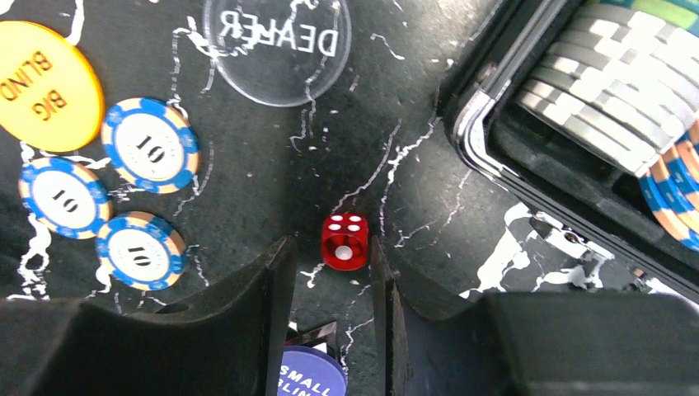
Along the depth axis, the die at (x=344, y=242) lies beyond the case at (x=494, y=115) by 4.5 centimetres.
The distance from the die at (x=344, y=242) to point (x=645, y=110) is 10.0 centimetres.
From the lens, the orange BIG BLIND button at (x=45, y=87) is about 13.7 centimetres away.
Of point (x=175, y=190) and point (x=256, y=66), the one sitting further away is point (x=175, y=190).
From the camera's viewpoint, the closer of point (x=34, y=107) and the blue SMALL BLIND button at (x=309, y=375) is point (x=34, y=107).
Between point (x=343, y=277) and point (x=353, y=379), the nearer to the camera turns out to be point (x=343, y=277).
The image puts point (x=405, y=335) at a depth of 6.4 centimetres.
